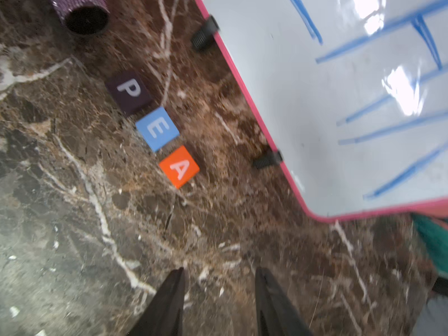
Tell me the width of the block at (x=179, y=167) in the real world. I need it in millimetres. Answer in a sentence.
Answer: Width-wise, the block at (x=179, y=167) comes in at 30 millimeters.
